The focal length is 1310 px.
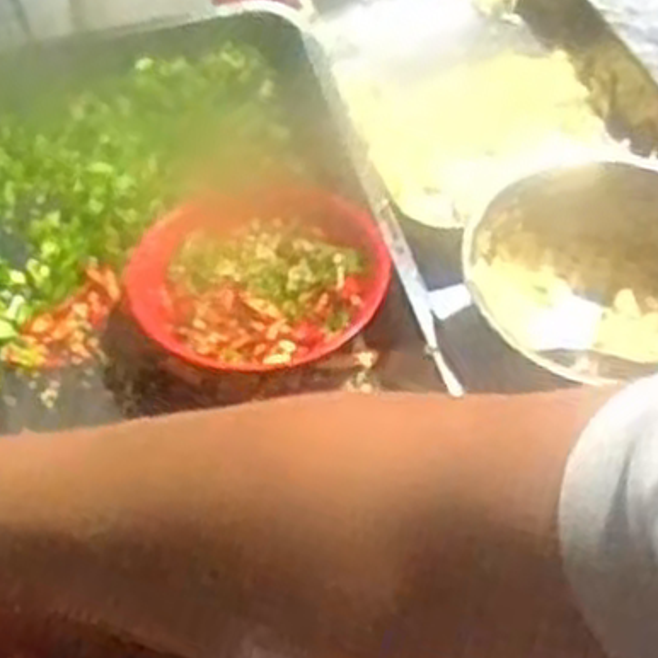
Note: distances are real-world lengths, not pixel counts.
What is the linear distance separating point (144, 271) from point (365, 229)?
13.0 cm

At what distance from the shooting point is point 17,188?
82.1cm

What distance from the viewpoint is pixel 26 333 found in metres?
0.751

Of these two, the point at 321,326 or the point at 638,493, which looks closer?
the point at 638,493

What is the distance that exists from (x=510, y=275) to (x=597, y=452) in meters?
0.463

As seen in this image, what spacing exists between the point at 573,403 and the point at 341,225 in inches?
16.78

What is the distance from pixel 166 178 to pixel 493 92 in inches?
9.01

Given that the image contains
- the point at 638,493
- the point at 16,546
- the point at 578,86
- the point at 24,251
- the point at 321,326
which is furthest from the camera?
the point at 578,86

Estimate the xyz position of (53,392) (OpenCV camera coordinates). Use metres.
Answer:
(-0.153, 0.035, 0.732)

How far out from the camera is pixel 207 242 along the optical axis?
778 mm

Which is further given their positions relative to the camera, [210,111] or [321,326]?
[210,111]

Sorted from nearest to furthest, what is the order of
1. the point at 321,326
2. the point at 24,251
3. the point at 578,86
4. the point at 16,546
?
the point at 16,546 → the point at 321,326 → the point at 24,251 → the point at 578,86

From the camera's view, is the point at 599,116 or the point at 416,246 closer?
the point at 416,246

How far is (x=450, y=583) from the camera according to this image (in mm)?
352

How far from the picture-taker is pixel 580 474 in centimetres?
30.5

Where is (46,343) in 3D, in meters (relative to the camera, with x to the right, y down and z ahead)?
(-0.161, 0.008, 0.748)

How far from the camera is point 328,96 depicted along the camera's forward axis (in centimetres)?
86.2

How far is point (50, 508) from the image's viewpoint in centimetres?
44.5

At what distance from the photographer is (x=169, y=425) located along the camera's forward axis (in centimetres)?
43.9

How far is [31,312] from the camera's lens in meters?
0.759

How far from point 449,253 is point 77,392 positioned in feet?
0.734

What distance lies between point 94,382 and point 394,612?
404 mm

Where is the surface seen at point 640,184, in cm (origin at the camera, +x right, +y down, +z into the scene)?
(16.8, -7.8, 70.7)
